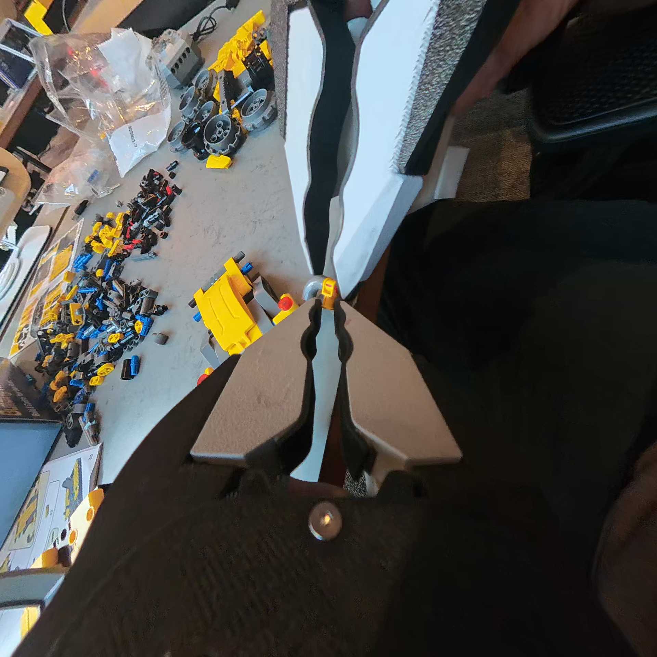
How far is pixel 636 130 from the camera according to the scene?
11.9 centimetres

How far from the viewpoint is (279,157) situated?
0.228 metres

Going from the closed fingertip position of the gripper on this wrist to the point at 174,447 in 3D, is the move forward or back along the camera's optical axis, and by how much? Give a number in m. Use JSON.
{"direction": "back", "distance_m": 0.086}

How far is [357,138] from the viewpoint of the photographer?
0.307 ft

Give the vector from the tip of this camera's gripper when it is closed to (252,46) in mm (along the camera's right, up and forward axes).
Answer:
(-85, 300, 155)

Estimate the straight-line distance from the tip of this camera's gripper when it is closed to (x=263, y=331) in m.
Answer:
0.040

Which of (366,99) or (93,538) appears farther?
(366,99)

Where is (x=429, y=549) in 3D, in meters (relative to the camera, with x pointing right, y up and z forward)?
(0.017, -0.037, 0.046)

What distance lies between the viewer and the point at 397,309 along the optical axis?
0.896ft

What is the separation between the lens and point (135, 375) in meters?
0.228

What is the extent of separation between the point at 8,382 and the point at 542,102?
0.498 m

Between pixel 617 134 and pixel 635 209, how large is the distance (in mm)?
99

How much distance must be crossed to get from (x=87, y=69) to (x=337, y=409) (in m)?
0.536

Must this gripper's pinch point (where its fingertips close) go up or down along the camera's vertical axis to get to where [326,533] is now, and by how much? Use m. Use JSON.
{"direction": "down", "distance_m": 0.054}

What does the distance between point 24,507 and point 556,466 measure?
41.3 centimetres

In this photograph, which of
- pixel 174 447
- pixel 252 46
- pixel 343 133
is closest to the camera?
pixel 174 447

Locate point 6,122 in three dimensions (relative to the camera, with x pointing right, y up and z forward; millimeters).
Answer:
(-1445, 926, 1238)

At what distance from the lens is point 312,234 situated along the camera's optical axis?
0.137m

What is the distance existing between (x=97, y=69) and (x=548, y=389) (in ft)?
1.986

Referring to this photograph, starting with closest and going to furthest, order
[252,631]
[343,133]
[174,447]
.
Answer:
[252,631] < [174,447] < [343,133]

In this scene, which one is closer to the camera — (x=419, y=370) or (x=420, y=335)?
(x=419, y=370)

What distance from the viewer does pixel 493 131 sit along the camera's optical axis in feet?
2.925

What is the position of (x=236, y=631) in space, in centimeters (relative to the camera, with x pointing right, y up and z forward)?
(-1.3, -4.2, 3.9)

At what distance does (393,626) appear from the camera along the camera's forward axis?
0.128 ft

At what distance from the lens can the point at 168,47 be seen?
36.0 cm

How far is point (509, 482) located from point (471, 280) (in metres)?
0.186
